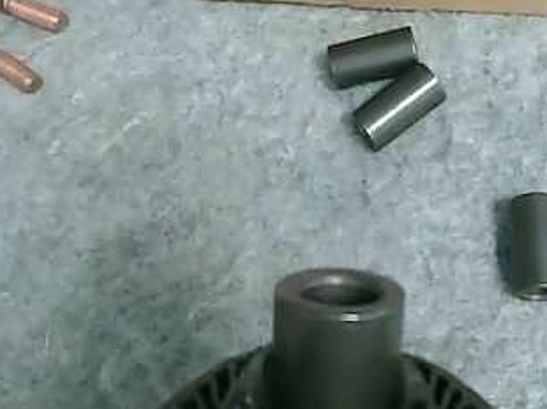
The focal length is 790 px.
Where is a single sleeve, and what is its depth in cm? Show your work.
Position in the image: (535, 245)
Endpoints: (529, 195), (538, 300)
Apparent size = √((538 − 529)² + (300 − 195)²) = 105 px
True size ≈ 3.6 cm
Depth = focal length × true size ÷ apparent size = 790 × 3.6 ÷ 105 = 27.1 cm
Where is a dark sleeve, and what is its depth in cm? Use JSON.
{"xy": [337, 330], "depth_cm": 11.1}
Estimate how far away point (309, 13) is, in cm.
34.1
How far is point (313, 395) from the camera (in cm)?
11.4
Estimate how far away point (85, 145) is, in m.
0.336
